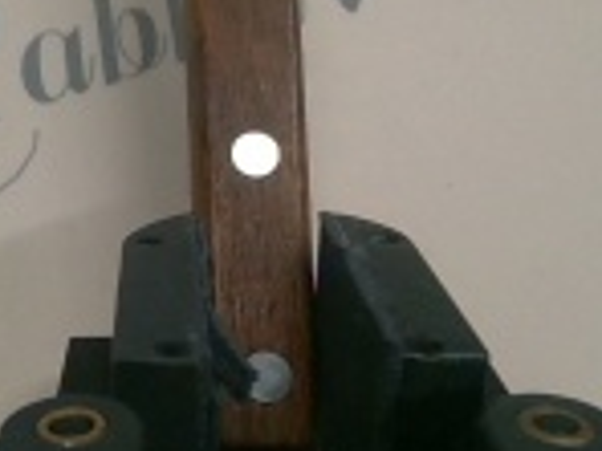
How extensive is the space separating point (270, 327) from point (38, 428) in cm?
3.6

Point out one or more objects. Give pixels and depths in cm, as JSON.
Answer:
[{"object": "brown wooden handle", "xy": [246, 58], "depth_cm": 10.5}]

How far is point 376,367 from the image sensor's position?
82 mm

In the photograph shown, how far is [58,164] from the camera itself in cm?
12.5

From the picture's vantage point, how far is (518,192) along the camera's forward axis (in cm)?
16.1

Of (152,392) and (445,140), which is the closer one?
(152,392)

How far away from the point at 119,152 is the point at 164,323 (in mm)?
56

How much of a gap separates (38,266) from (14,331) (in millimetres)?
10

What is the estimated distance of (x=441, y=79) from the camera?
166 millimetres

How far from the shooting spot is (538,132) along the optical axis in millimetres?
170

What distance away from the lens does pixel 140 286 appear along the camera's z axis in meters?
0.087

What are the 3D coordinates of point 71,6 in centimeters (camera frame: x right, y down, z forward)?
(-3.7, -3.5, 13.8)

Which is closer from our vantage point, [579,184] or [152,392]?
[152,392]

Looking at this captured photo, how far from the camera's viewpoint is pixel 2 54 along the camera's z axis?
0.129m

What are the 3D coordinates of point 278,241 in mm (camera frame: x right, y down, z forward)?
(-3, 2, 102)

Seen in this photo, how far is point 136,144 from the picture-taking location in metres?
0.132

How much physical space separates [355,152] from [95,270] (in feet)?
0.166

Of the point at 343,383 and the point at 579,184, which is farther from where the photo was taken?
the point at 579,184
